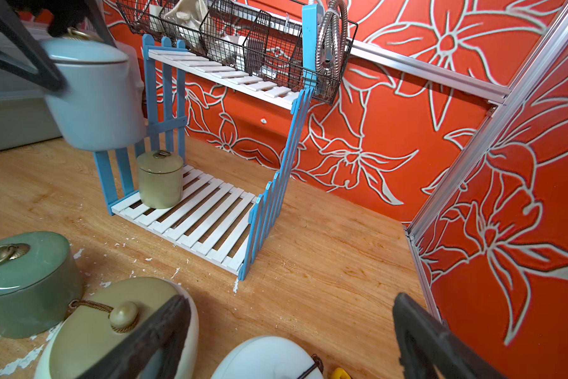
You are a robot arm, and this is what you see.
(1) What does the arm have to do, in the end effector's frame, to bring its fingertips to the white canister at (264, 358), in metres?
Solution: left 0.024 metres / down 0.131 metres / forward 0.045 metres
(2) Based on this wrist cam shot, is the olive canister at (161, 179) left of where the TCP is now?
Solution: yes
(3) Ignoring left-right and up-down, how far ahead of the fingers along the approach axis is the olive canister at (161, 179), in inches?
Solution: 11.6 inches
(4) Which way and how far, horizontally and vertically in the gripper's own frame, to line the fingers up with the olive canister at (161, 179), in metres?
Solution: left 0.244 metres / down 0.081 metres
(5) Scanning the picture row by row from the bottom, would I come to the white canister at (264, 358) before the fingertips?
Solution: yes
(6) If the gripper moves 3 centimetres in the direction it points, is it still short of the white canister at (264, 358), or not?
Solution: yes
